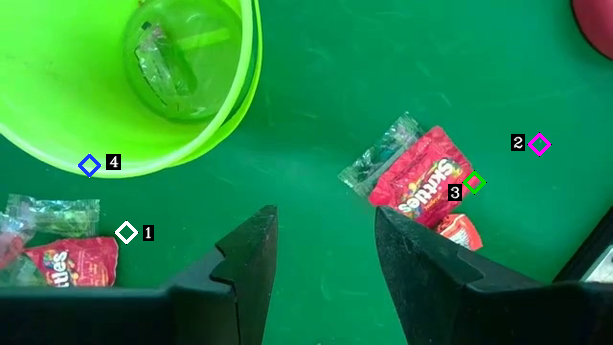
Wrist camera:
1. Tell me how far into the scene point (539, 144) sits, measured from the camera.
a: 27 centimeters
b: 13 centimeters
a
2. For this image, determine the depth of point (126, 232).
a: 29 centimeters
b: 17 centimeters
a
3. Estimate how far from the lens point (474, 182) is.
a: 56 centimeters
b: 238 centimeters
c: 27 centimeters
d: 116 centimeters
c
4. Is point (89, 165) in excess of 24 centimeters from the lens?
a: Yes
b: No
b
